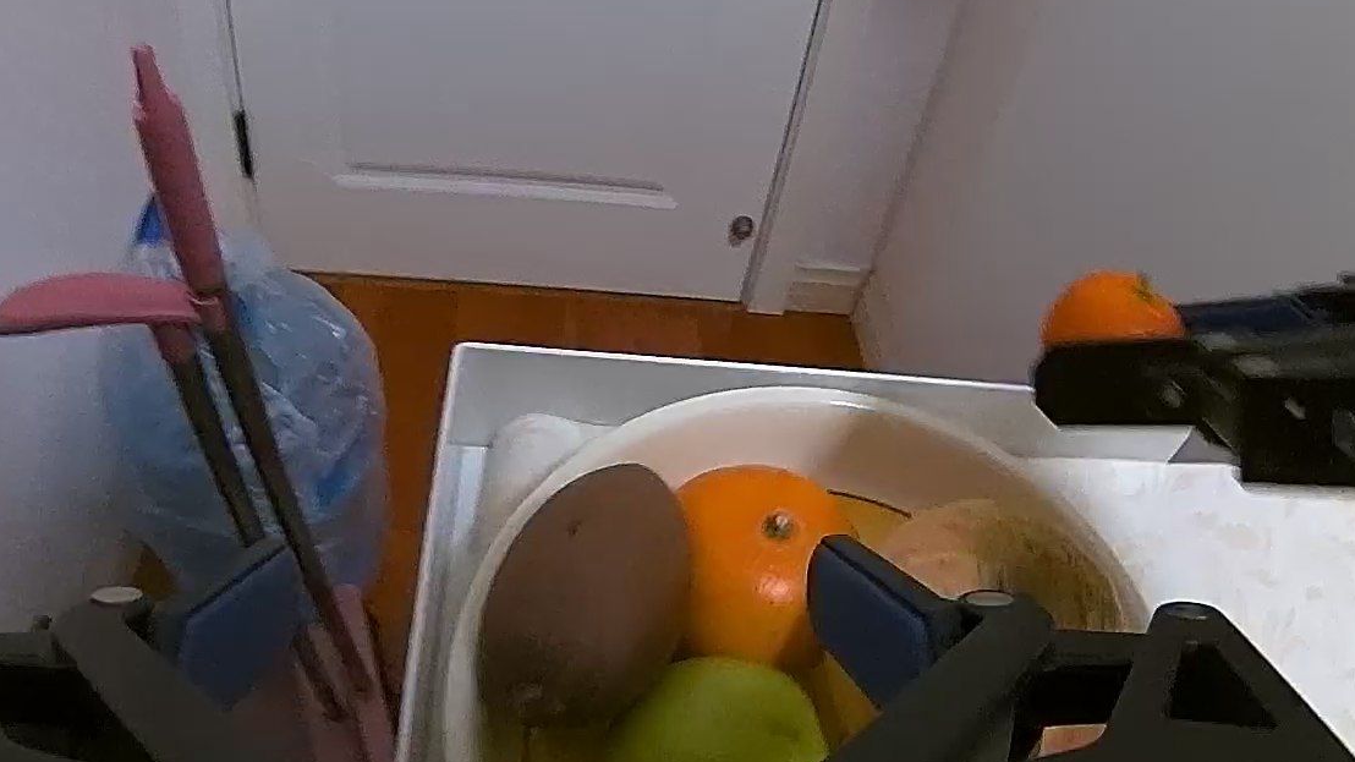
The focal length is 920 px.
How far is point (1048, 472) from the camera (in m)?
0.293
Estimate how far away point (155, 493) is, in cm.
80.7
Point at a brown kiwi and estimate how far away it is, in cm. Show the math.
Location: (590, 593)
Opposite edges: (495, 578), (682, 613)
Size in pixels = √((682 − 495)² + (613 − 578)²) = 190 px
True size ≈ 4.2 cm
Distance from the camera = focal length × true size / size in pixels = 920 × 4.2 / 190 = 20.3 cm
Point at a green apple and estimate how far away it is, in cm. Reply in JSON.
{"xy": [725, 730], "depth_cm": 17.2}
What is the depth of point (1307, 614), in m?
0.255
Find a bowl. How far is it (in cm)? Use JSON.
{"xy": [855, 444], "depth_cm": 27.0}
